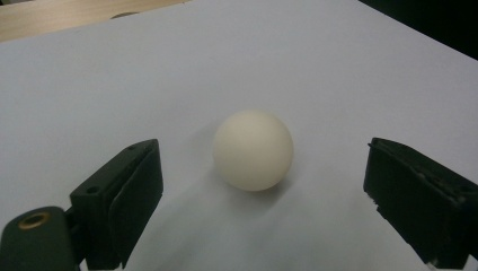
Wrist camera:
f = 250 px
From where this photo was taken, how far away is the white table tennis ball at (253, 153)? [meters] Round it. ~0.11 meters
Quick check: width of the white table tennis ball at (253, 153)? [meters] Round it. ~0.04 meters
